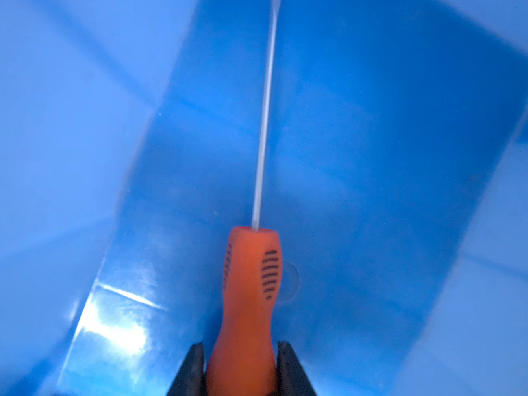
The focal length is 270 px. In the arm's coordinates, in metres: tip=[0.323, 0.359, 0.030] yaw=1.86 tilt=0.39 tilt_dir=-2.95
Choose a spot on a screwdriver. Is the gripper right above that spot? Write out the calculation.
Screwdriver: at (239, 377)
Where the gripper would land: (237, 357)
Offset right in the image: about 0.000 m
Offset up in the image: about 0.007 m (measured parallel to the ground, though from here the point appears below the landing spot)
Image right, in the arm's axes = (cos(yaw), sin(yaw)) = (cos(1.86), sin(1.86)) = (-0.285, 0.958)
Image up, in the arm's axes = (-sin(yaw), cos(yaw)) = (-0.958, -0.285)
Move = offset right * image right + offset up * image up = 0.000 * (-0.285, 0.958) + 0.007 * (-0.958, -0.285) = (-0.007, -0.002) m
Target = tip + move = (0.323, 0.359) + (-0.007, -0.002) = (0.316, 0.357) m
Distance to move = sqrt((-0.007)^2 + (-0.002)^2) = 0.007 m
Lined up (within 0.02 m)? 0.007 < 0.02, so yes
